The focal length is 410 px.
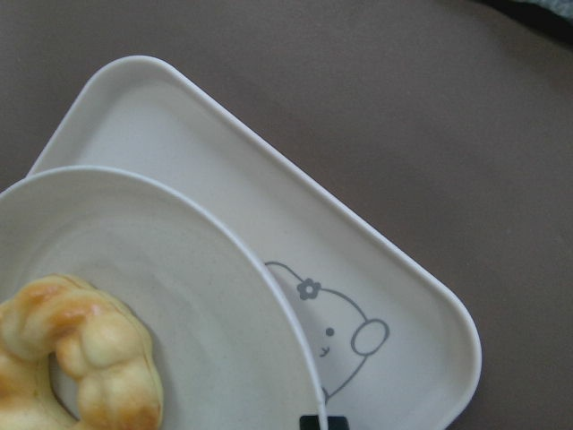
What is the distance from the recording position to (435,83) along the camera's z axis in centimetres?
17.6

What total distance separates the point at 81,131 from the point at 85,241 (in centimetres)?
6.0

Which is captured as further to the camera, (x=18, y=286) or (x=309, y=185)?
(x=18, y=286)

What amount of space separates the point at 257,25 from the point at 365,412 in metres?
0.183

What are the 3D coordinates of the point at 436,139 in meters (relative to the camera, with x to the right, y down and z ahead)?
(0.063, -0.032, 0.176)

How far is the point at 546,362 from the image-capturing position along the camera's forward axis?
165 millimetres

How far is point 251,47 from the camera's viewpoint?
0.197 m

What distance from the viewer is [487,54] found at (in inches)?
6.71

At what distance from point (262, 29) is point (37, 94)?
13.4 cm

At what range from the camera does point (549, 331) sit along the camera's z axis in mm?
164

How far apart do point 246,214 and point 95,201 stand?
70 millimetres

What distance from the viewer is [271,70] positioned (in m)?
0.194

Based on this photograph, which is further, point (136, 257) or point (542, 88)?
point (136, 257)

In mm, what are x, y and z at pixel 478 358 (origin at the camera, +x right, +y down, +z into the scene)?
(74, 56, 160)

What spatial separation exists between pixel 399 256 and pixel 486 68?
0.281 feet

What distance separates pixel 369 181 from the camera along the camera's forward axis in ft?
0.599

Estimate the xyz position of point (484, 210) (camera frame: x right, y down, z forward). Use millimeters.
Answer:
(81, -1, 171)

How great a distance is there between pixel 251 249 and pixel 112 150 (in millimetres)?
92

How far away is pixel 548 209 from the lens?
16.5 cm

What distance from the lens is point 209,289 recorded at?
0.601ft
